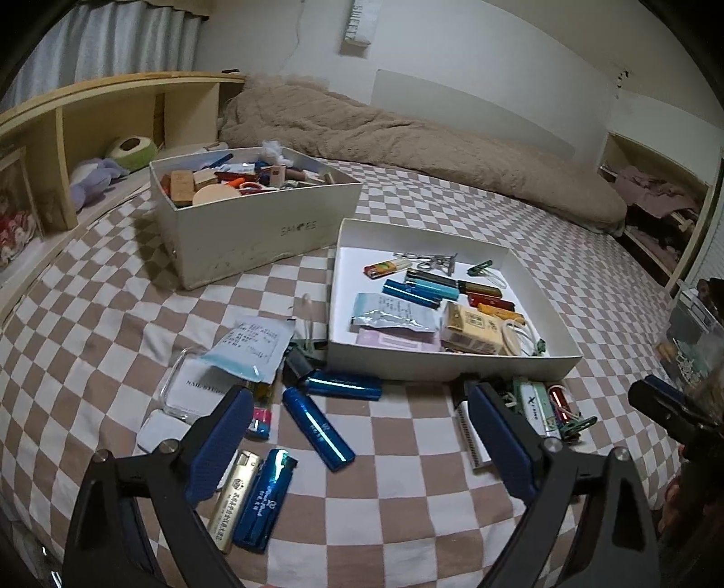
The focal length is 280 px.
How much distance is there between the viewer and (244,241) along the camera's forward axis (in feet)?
1.094

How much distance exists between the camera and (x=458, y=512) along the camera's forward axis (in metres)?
0.167

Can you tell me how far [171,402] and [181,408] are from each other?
12mm

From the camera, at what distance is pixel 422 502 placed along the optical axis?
6.84 inches

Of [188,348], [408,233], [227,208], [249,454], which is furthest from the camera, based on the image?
[408,233]

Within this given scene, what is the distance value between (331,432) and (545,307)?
13.71 inches

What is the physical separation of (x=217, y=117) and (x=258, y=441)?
1.065 meters

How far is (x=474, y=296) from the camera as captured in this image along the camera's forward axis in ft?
1.252

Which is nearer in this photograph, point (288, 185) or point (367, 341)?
point (367, 341)

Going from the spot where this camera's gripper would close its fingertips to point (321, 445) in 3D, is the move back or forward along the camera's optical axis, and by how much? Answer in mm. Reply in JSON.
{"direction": "forward", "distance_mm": 65}

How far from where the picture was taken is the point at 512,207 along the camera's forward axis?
87.1 centimetres

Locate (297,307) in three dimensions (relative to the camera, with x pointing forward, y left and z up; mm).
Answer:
(323, 73, 2)

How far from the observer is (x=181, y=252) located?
0.270 m

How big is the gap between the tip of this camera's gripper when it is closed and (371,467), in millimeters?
112

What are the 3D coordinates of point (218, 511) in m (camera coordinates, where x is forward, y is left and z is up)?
(0.132, 0.094, -0.136)

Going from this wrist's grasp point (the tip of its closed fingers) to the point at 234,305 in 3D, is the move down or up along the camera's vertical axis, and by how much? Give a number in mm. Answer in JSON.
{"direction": "up", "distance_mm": 39}

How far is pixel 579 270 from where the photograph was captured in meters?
0.592

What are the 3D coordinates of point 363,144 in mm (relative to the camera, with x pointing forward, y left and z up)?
(868, -15, 593)

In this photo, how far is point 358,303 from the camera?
13.15 inches

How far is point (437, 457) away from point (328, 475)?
0.307 ft

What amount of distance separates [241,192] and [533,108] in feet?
4.818

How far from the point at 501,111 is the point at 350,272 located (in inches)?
50.23

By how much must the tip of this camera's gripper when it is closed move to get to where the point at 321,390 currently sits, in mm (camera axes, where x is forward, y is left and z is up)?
(110, 33, -37)

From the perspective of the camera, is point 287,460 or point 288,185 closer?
point 287,460

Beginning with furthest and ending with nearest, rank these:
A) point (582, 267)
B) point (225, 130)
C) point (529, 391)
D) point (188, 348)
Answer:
1. point (225, 130)
2. point (582, 267)
3. point (529, 391)
4. point (188, 348)

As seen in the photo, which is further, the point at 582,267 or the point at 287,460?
the point at 582,267

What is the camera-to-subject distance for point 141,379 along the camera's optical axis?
0.191m
